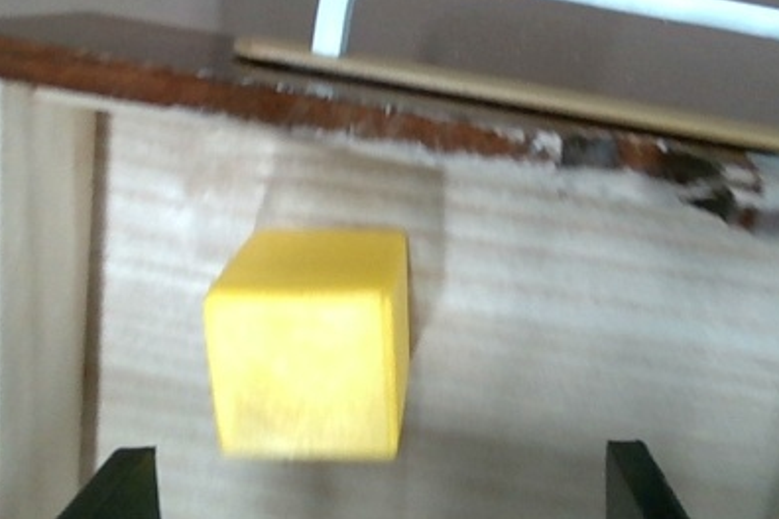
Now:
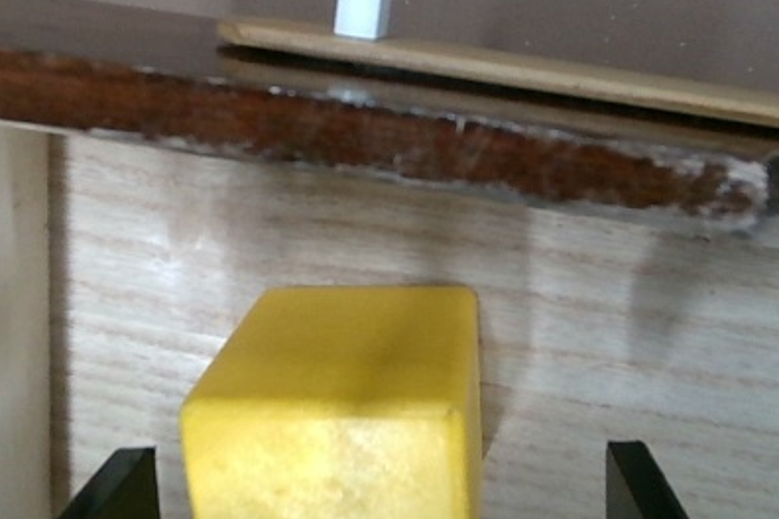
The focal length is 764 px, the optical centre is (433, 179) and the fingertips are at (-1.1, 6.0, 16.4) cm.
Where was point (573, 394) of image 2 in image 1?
[475, 309]
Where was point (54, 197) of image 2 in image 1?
[98, 161]
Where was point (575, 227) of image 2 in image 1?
[475, 188]
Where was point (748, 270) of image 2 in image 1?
[595, 220]
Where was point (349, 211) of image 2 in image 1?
[316, 174]
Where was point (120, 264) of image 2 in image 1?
[146, 212]
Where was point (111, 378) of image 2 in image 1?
[134, 300]
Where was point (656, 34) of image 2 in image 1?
[556, 50]
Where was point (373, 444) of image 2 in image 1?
[331, 319]
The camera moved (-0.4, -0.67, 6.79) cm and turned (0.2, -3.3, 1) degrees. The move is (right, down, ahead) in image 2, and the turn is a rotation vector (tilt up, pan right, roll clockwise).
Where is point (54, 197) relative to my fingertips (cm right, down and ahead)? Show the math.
Match in image 1: (98, 161)
Lens distortion: small
Corrected for the turn = (98, 161) rotated by (-0.2, 3.3, -1) degrees = (149, 169)
Shift in x = 149 - 54 = 95 px
Pixels from centre = 149 - 433 = -284 px
Depth = (focal length × move right - pixels from centre × move ahead) / shift = (764 × (-0.4) - (-284) × 6.79) / 95 = (-305.6 - (-1928.36)) / 95 = 1622.76 / 95 = 17.1 cm
Right of the camera = (x - centre x) × depth / focal length = (54 - 433) × 17.1 / 764 = -8.5 cm
Down from the camera = (y - centre y) × depth / focal length = (197 - 179) × 17.1 / 764 = 0.4 cm
From the fingertips = (right, down, depth) - fingertips = (-8.5, 0.4, 17.1) - (-1.1, 6.0, 16.4) = (-7.4, -5.6, 0.7) cm
Between the fingers? no
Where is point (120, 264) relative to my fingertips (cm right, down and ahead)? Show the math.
Match in image 1: (146, 212)
Lens distortion: small
Corrected for the turn = (146, 212) rotated by (-0.2, 3.3, -1) degrees = (196, 219)
Shift in x = 196 - 120 = 76 px
Pixels from centre = 196 - 433 = -237 px
Depth = (focal length × move right - pixels from centre × move ahead) / shift = (764 × (-0.4) - (-237) × 6.79) / 76 = (-305.6 - (-1609.23)) / 76 = 1303.63 / 76 = 17.2 cm
Right of the camera = (x - centre x) × depth / focal length = (120 - 433) × 17.2 / 764 = -7.0 cm
Down from the camera = (y - centre y) × depth / focal length = (264 - 179) × 17.2 / 764 = 1.9 cm
From the fingertips = (right, down, depth) - fingertips = (-7.0, 1.9, 17.2) - (-1.1, 6.0, 16.4) = (-5.9, -4.1, 0.8) cm
Between the fingers? no
